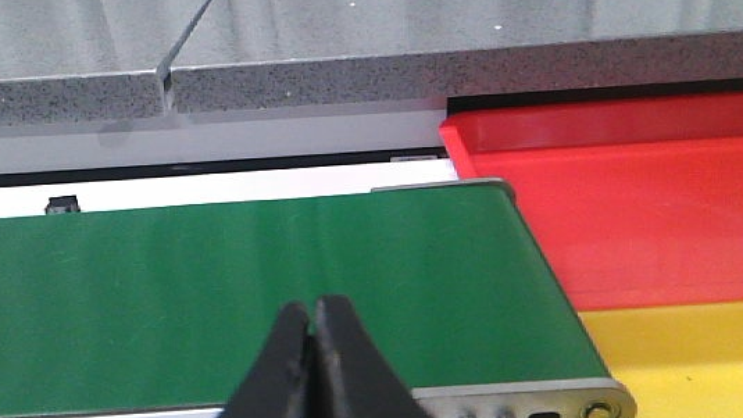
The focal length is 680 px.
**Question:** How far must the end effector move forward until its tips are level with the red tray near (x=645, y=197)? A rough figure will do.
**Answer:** 348mm

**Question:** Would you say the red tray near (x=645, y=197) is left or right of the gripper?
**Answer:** right

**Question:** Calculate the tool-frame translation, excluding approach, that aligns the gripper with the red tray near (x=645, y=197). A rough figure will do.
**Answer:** right by 231mm and down by 119mm

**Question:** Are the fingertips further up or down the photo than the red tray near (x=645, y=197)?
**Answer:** down

